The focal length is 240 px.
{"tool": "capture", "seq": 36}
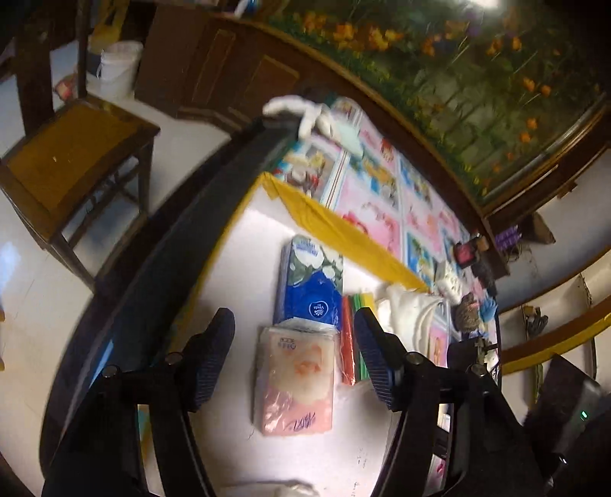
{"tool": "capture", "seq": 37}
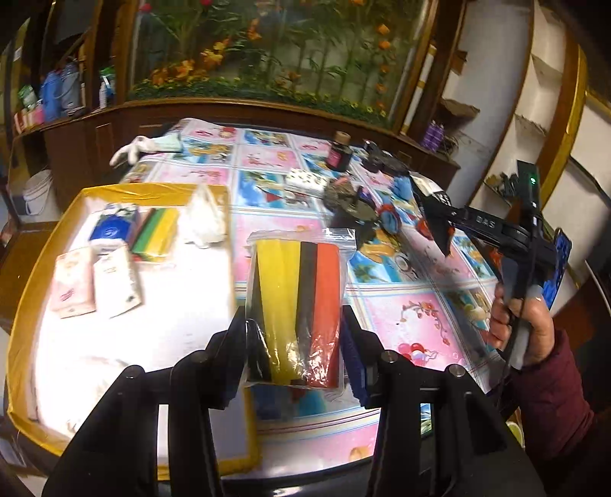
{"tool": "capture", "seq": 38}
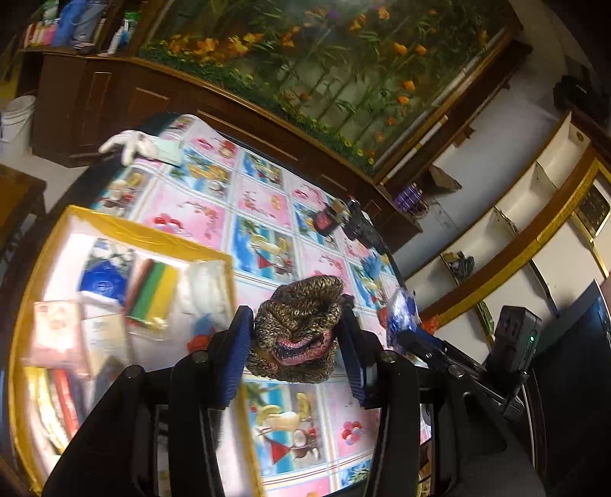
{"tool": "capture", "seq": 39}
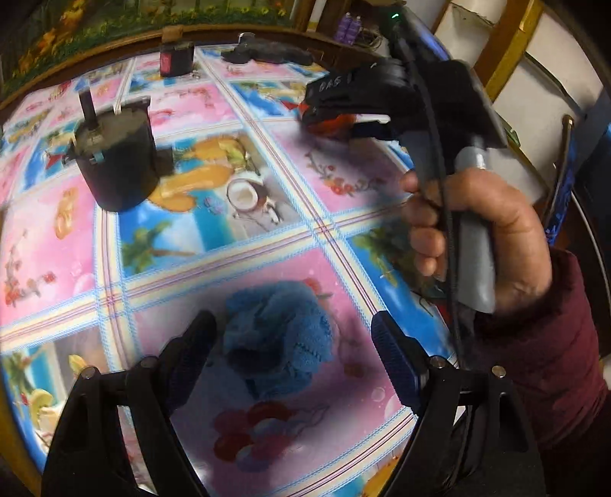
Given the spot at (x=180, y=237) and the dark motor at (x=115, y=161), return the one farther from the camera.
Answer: spot at (x=180, y=237)
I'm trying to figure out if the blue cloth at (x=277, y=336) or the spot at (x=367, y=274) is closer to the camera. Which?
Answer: blue cloth at (x=277, y=336)
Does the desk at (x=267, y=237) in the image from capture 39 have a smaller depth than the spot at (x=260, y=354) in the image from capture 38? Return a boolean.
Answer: false
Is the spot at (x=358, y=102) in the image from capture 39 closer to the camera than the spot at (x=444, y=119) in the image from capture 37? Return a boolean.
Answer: true
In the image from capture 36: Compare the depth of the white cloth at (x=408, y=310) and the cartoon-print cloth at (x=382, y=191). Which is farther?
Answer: cartoon-print cloth
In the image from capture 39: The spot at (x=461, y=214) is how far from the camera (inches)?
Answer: 4.2
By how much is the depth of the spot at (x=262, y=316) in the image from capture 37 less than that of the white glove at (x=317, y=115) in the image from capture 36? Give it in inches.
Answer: 8.1
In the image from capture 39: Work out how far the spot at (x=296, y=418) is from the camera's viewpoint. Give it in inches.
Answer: 4.0
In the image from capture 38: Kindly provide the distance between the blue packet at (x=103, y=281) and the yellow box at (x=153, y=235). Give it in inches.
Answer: 3.4
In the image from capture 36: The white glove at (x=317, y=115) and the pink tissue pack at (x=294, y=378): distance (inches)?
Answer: 13.1
